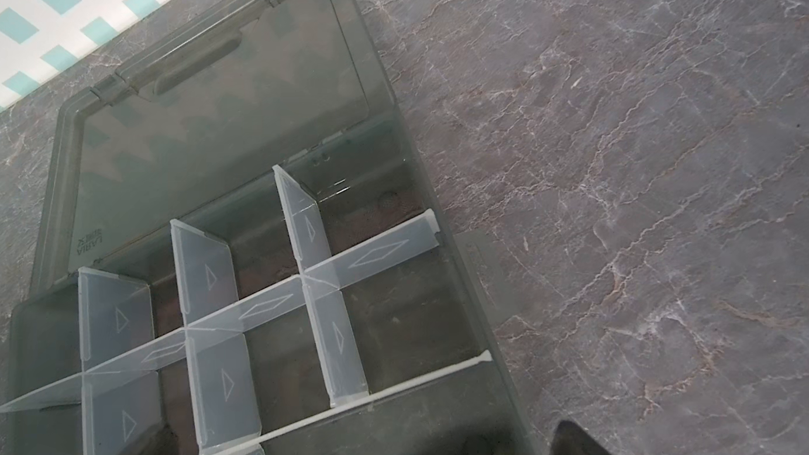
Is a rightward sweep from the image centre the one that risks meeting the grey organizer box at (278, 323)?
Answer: No
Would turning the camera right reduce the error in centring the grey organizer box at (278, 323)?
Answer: No
